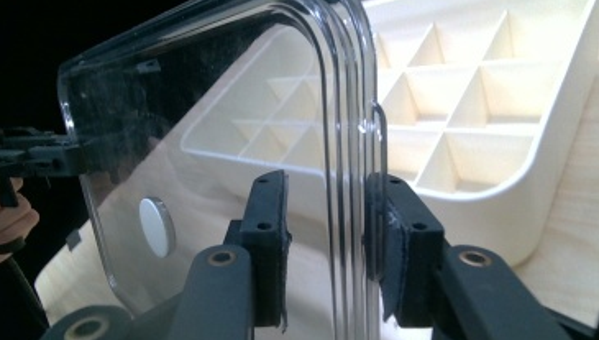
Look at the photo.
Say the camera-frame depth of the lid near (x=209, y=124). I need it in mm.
184 mm
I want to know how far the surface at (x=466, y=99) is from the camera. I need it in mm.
237 mm
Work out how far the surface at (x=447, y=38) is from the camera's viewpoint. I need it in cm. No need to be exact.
31 cm
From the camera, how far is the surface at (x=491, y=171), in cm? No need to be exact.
22 cm
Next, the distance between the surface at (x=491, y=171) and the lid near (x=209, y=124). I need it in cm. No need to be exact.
17 cm
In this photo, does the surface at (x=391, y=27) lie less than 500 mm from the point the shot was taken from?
Yes
